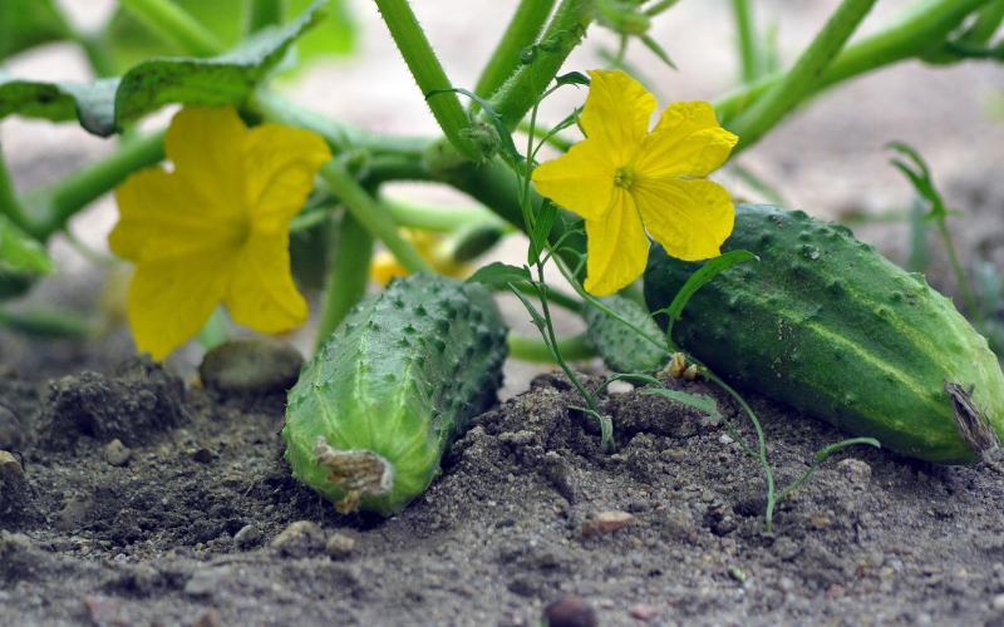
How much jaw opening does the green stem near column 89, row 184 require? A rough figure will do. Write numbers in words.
one centimetre
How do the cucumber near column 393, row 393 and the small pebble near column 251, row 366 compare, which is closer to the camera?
the cucumber
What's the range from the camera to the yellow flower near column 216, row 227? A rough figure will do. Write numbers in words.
thirty-five centimetres
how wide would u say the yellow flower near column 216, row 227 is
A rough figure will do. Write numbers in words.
five centimetres
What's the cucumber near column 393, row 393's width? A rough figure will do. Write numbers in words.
three centimetres
